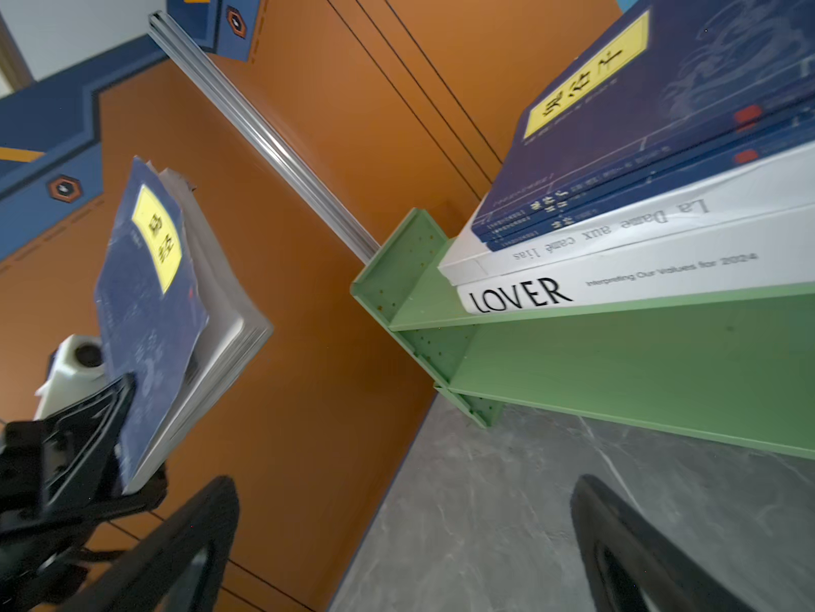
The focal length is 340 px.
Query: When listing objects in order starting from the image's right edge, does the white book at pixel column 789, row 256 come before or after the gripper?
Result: Before
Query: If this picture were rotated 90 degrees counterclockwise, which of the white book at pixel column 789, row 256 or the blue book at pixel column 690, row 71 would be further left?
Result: The blue book
